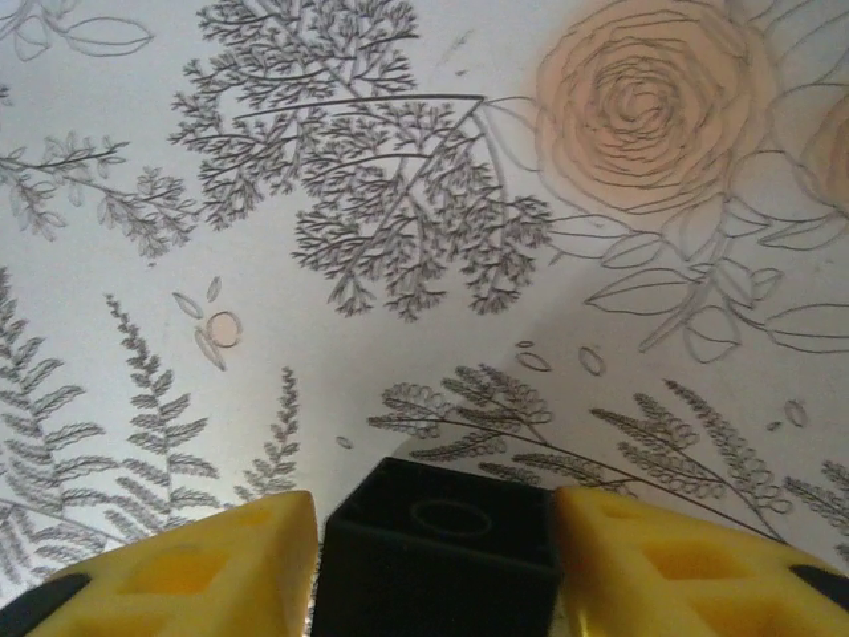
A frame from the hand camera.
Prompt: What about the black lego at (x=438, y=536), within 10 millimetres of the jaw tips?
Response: no

